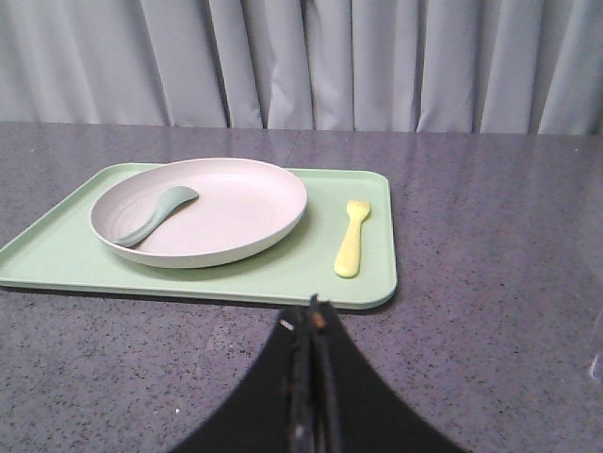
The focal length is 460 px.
(1) How far is the light green tray at (284, 277) from the fork at (350, 242)? Answer in a sentence.
Solution: The vector from the light green tray at (284, 277) to the fork at (350, 242) has a length of 8.2 cm.
(2) Please report the distance between the lens and the pale blue-green spoon at (155, 215). Answer in a sentence.
Solution: Looking through the camera, the pale blue-green spoon at (155, 215) is about 50.8 cm away.
(3) Could you estimate how far the fork at (350, 242) is from the camera? Answer in a sentence.
Solution: The range from the camera to the fork at (350, 242) is 46.0 cm.
(4) From the camera's point of view, is the light green tray at (284, 277) or the spot at pixel (234, 26) farther away? Answer in a sentence.
Solution: Checking the spot at pixel (234, 26) against the light green tray at (284, 277), the farther from the camera turns out to be the spot at pixel (234, 26).
(5) Does the spot at pixel (62, 363) appear deeper in the image than the spot at pixel (599, 291)?
Solution: no
(6) how far the spot at pixel (423, 160) from the pale blue-green spoon at (155, 215)
Answer in a sentence.
Solution: distance from the spot at pixel (423, 160) to the pale blue-green spoon at (155, 215) is roughly 37.6 cm
(7) Give me the depth of the spot at pixel (423, 160). Answer in a sentence.
Solution: The z-distance from the camera to the spot at pixel (423, 160) is 66.2 cm.
(8) camera to the spot at pixel (474, 263) distance pls
Answer in a sentence.
Solution: The distance from the camera to the spot at pixel (474, 263) is 43.6 cm.
